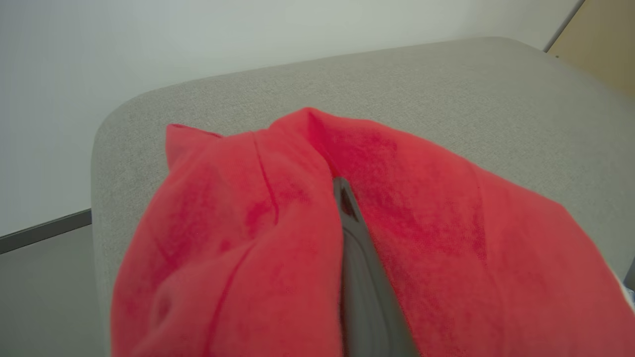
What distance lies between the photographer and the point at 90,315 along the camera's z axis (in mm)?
397

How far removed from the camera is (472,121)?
33.3cm

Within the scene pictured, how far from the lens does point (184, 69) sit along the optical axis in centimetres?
41.6

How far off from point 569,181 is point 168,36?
1.950 feet

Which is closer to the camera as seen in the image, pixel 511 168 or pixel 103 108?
pixel 511 168

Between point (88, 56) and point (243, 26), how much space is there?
0.234m

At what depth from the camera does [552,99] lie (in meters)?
0.411

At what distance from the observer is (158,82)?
0.413m

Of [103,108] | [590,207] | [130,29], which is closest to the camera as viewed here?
[590,207]

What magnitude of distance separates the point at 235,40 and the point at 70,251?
0.510 metres

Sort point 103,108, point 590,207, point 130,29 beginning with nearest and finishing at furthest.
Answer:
point 590,207
point 130,29
point 103,108

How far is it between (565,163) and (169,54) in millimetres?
604

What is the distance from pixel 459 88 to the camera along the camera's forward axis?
1.250 ft

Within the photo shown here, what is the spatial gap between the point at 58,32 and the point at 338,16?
1.422ft

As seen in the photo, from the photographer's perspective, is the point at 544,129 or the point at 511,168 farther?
the point at 544,129

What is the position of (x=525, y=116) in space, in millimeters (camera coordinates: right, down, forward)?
(316, -93, 364)

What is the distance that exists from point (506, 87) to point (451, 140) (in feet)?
0.719

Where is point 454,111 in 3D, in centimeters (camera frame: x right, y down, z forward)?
(19.1, -9.2, 34.0)

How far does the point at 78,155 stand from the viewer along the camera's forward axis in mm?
449

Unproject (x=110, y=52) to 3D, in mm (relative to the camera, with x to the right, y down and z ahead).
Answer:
(-310, -186, 348)

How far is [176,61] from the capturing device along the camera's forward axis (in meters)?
0.401

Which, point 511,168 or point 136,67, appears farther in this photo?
point 136,67

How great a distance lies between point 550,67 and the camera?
496 mm
